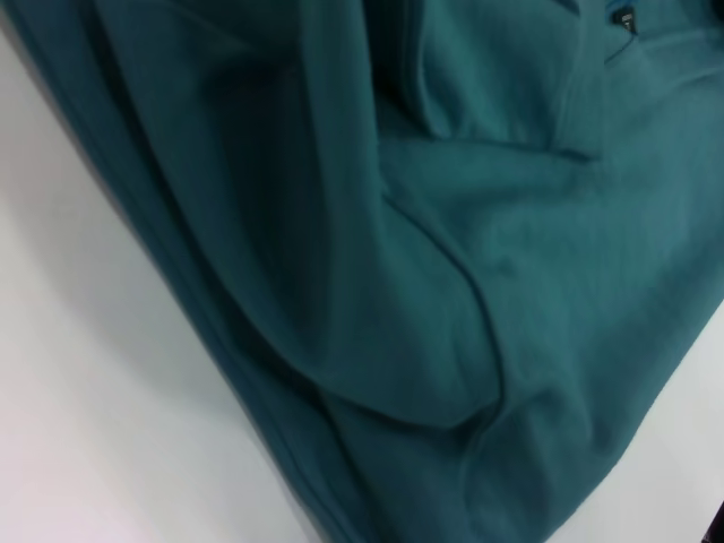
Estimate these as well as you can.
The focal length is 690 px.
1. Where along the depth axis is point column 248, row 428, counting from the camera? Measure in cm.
17.8
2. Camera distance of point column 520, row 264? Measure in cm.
24.1
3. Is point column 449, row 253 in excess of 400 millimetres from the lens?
no
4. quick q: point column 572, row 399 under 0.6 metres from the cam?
yes
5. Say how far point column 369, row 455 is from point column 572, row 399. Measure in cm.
9.0
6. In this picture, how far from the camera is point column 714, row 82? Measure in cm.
37.5
